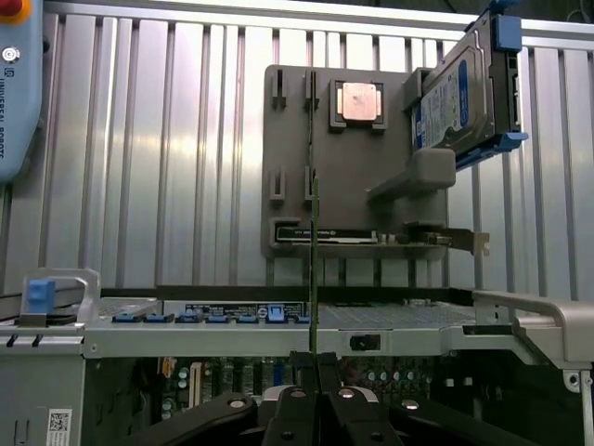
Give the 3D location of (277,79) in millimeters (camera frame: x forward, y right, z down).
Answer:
(396, -21, -161)

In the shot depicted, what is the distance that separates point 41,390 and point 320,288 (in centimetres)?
24.9

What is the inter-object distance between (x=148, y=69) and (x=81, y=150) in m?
0.12

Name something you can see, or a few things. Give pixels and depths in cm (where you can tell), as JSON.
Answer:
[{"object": "hard drive", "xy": [455, 93], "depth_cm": 32.2}, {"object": "holder", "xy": [289, 138], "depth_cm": 40.5}, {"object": "ram", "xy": [315, 261]}]

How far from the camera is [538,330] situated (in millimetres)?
247

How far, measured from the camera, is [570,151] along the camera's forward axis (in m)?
0.45

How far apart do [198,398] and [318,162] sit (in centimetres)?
27.2

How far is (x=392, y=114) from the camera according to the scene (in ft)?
1.38

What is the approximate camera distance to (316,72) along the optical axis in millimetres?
394

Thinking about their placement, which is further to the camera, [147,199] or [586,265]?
[586,265]

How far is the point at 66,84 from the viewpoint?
0.40 m

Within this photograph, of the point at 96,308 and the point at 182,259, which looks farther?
the point at 182,259

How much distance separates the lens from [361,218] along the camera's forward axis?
1.325ft

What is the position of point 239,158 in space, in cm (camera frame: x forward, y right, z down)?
(40.6, -6.2, -7.6)

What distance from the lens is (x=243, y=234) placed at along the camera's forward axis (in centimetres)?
39.8

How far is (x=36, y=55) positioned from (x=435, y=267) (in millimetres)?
475

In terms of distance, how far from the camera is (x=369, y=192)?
399 millimetres

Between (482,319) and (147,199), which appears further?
(147,199)
